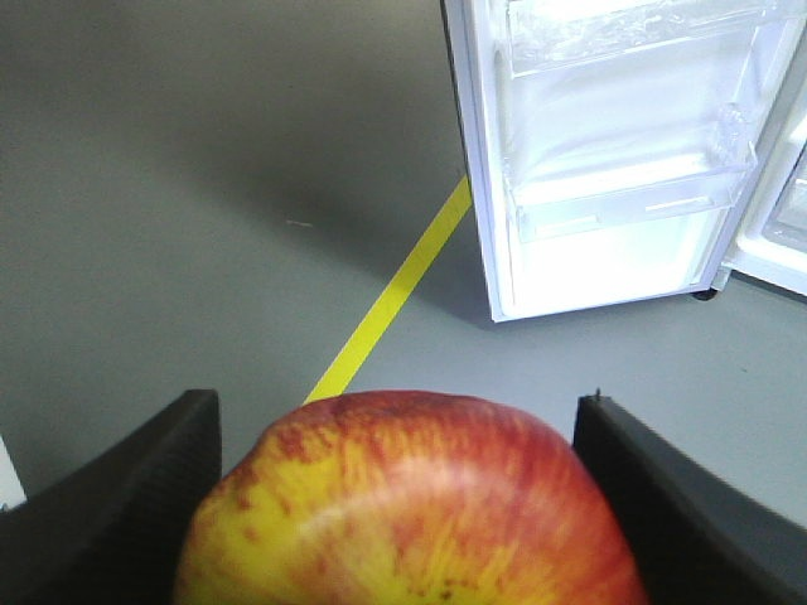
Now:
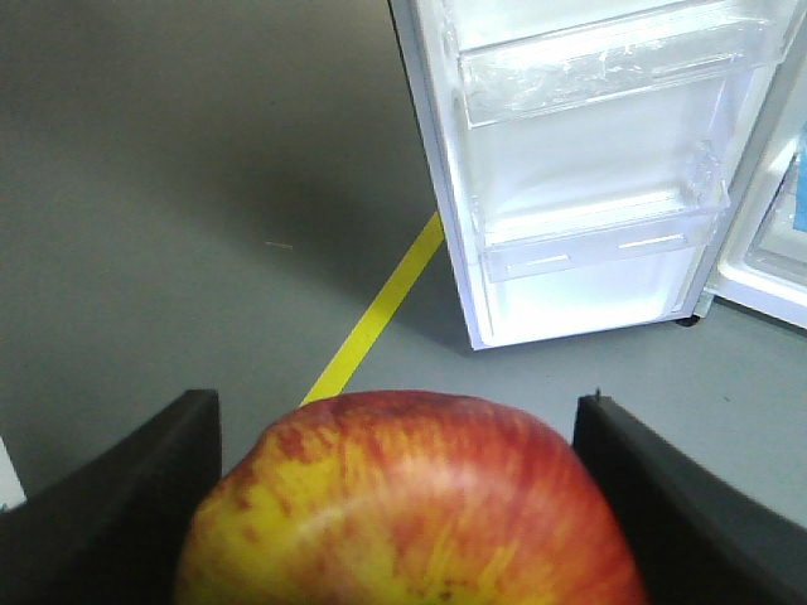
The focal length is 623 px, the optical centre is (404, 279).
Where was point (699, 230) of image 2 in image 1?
[724, 191]
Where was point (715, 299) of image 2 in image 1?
[732, 273]
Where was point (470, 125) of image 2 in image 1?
[513, 75]
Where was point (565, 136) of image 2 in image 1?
[597, 96]
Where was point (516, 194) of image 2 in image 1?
[546, 156]
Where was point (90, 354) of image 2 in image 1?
[113, 329]
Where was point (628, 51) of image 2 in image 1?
[667, 2]
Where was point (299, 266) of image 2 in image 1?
[319, 244]
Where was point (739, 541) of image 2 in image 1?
on the gripper
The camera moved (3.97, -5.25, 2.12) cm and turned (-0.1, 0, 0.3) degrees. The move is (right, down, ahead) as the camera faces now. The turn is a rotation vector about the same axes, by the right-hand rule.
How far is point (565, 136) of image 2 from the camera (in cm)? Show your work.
Match in image 1: (597, 96)
Lens distortion: small
With the camera's turn undone = (597, 96) rotated by (0.1, 0, -0.3) degrees = (596, 94)
Parallax in y = 94 - 136 = -42 px
Pixels from centre = 94 - 279 = -185 px
Depth = (focal length · move down - pixels from centre · move ahead) / parallax = (623 · (-5.25) - (-185) · 2.12) / (-42) = (-3270.75 - (-392.2)) / (-42) = -2878.55 / (-42) = 68.5 cm
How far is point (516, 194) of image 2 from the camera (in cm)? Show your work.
Match in image 1: (546, 156)
Lens distortion: small
With the camera's turn undone = (546, 156) rotated by (0.1, 0, -0.3) degrees = (545, 154)
Parallax in y = 154 - 194 = -40 px
Pixels from centre = 154 - 279 = -125 px
Depth = (focal length · move down - pixels from centre · move ahead) / parallax = (623 · (-5.25) - (-125) · 2.12) / (-40) = (-3270.75 - (-265)) / (-40) = -3005.75 / (-40) = 75.1 cm
